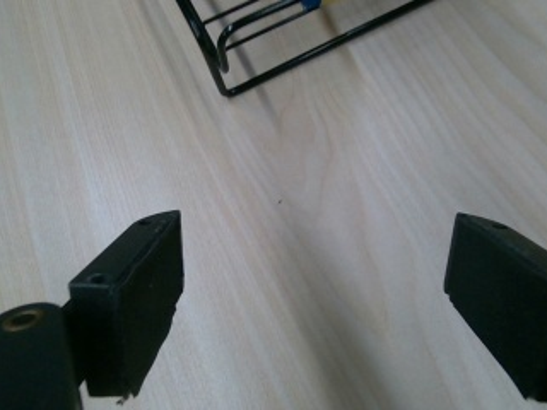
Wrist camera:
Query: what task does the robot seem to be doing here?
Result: No clear task is visible; the gripper is open with nothing between its fingers.
Query: From the viewpoint of this shot, is the point at (298, 374) under 8 cm away? Return a boolean.
Result: false
Query: Report the depth value at the rack at pixel (258, 38).
Result: Depth: 20.3 cm.
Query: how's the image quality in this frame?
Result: Slightly soft and a bit grainy, but usable.
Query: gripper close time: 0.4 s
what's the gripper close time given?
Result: 0.4 s
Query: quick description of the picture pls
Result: Two black gripper fingers over a pale wood-grain surface, with part of a black wire rack and a bit of something blue and yellow at the top edge.
